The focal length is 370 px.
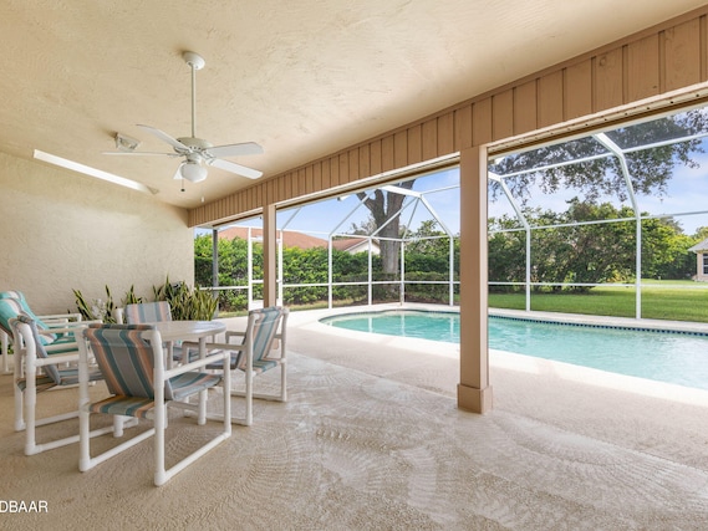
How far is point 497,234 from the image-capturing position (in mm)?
12292

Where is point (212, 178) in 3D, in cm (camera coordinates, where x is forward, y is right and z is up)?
(588, -230, 141)

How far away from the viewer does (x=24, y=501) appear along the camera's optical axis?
1.92 m

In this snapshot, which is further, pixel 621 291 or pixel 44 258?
pixel 621 291

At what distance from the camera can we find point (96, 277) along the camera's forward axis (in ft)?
23.7

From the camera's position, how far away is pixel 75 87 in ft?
11.1

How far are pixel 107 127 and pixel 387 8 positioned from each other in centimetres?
379

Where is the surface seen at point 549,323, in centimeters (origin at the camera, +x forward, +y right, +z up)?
(880, 464, -139)

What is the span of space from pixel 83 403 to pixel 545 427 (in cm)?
322

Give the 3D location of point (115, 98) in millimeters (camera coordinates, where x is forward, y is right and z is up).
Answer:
(3505, -2327, 1621)

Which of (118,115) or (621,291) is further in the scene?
(621,291)

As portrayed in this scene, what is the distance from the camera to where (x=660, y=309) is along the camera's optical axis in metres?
11.7

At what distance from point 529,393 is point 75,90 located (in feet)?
17.3

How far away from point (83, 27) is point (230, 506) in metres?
3.23

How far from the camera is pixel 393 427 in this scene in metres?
2.85

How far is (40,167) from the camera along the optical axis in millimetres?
6539

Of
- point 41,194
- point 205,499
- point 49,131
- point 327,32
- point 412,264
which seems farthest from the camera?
point 412,264

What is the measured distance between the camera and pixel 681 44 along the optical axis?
2146 mm

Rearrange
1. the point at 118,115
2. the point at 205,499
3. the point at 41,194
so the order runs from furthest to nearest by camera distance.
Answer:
the point at 41,194 > the point at 118,115 > the point at 205,499

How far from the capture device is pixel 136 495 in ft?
6.49

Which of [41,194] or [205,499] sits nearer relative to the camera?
[205,499]

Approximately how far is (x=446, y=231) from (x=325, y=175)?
277 inches

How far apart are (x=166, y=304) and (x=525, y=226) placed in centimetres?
835
